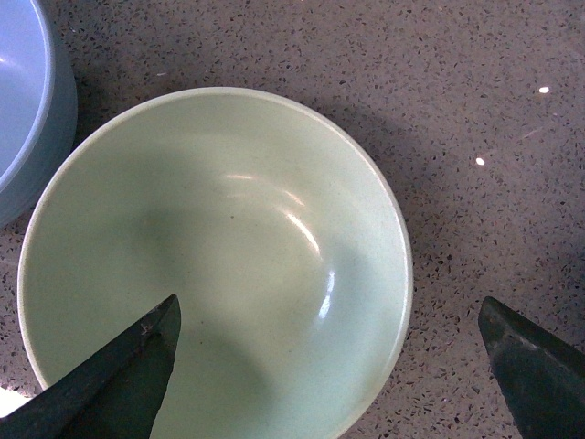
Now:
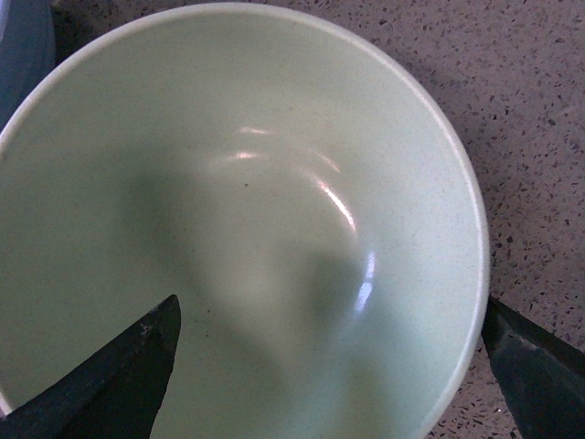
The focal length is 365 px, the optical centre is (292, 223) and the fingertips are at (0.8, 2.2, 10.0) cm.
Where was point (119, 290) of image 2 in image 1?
[128, 306]
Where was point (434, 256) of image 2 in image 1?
[378, 272]
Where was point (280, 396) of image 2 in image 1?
[263, 391]
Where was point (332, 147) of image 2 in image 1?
[300, 187]
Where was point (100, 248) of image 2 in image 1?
[113, 271]
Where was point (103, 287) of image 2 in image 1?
[116, 303]
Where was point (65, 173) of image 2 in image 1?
[89, 213]
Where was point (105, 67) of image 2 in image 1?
[123, 134]
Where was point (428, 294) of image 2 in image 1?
[375, 302]
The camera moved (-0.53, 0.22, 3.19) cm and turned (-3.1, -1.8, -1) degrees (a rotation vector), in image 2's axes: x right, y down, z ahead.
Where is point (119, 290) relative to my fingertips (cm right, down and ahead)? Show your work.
Same point in image 1: (128, 306)
Lens distortion: small
With the camera's turn undone = (128, 306) rotated by (3.1, 1.8, 1) degrees = (142, 282)
Disparity in x = 142 - 119 = 23 px
Pixels from centre = 142 - 292 = -150 px
Depth = (focal length * move right - pixels from centre * move ahead) / disparity = (365 * (-0.53) - (-150) * 3.19) / 23 = (-193.45 - (-478.5)) / 23 = 285.05 / 23 = 12.4 cm
Right of the camera = (x - centre x) * depth / focal length = (119 - 292) * 12.4 / 365 = -5.9 cm
Down from the camera = (y - centre y) * depth / focal length = (290 - 223) * 12.4 / 365 = 2.3 cm
From the fingertips = (right, down, depth) - fingertips = (-5.9, 2.3, 12.4) - (0.8, 2.2, 10.0) = (-6.7, 0.1, 2.4) cm
Between the fingers? no
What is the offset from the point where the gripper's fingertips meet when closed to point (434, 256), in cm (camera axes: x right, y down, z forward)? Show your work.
Same point in image 1: (378, 272)
Lens distortion: small
With the camera's turn undone = (378, 272) rotated by (3.1, 1.8, 1) degrees = (389, 254)
Disparity in x = 389 - 434 = -45 px
Pixels from centre = 389 - 292 = 97 px
Depth = (focal length * move right - pixels from centre * move ahead) / disparity = (365 * (-0.53) - 97 * 3.19) / (-45) = (-193.45 - 309.43) / (-45) = -502.88 / (-45) = 11.2 cm
Right of the camera = (x - centre x) * depth / focal length = (434 - 292) * 11.2 / 365 = 4.4 cm
Down from the camera = (y - centre y) * depth / focal length = (256 - 223) * 11.2 / 365 = 1.0 cm
From the fingertips = (right, down, depth) - fingertips = (4.4, 1.0, 11.2) - (0.8, 2.2, 10.0) = (3.6, -1.2, 1.2) cm
Between the fingers? no
